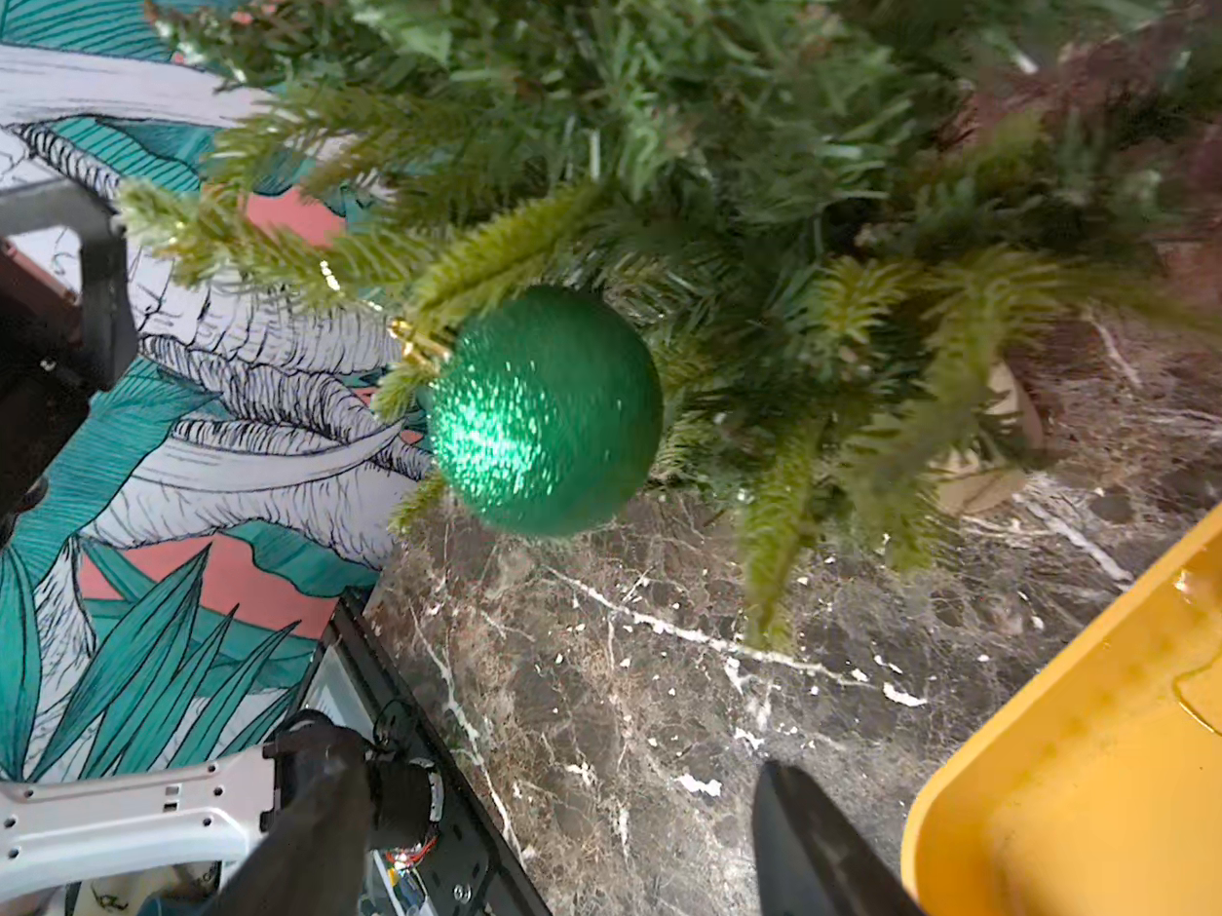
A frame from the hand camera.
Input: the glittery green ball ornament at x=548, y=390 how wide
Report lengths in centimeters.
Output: It's about 5.0cm across.
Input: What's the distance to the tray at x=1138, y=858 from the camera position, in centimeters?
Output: 26.4cm from the camera.
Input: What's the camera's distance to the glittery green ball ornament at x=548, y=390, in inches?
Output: Maybe 5.2in.
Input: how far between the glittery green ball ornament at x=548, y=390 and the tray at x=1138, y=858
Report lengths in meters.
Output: About 0.321m apart.
